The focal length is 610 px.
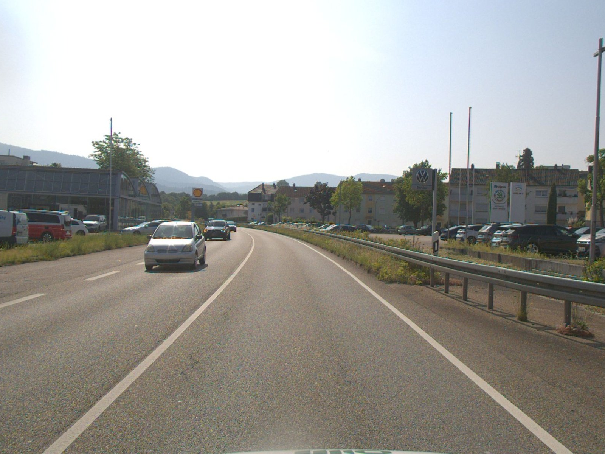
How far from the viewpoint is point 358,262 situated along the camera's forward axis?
22005 millimetres

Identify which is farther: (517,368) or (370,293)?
(370,293)

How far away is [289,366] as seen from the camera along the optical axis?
6.49 m

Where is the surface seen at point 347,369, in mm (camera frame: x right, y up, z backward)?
(472, -1422, -6394)

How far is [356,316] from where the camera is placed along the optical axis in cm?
1025

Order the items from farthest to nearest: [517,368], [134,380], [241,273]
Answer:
[241,273]
[517,368]
[134,380]

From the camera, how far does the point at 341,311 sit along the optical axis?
35.3 ft

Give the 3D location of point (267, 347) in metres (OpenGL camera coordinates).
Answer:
(-0.44, -1.43, -7.65)

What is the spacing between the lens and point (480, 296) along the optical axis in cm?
1397

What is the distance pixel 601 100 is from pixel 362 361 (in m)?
14.0

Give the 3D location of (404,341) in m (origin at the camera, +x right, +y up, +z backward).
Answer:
(1.35, -1.44, -8.09)

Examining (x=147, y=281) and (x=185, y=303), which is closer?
(x=185, y=303)

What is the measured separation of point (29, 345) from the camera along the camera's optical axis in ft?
25.4

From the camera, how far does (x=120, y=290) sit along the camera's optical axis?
14216 millimetres

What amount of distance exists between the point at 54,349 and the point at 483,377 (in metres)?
5.02

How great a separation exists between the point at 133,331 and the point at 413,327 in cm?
411

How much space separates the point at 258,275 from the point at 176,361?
11487 millimetres

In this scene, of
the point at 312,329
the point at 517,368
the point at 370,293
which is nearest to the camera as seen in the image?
the point at 517,368

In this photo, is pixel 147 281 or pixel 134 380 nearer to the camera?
pixel 134 380

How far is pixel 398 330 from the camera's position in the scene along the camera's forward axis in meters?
8.95

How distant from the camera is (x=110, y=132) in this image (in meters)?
41.7

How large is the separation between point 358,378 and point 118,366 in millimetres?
2531

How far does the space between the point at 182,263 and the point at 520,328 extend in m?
13.4
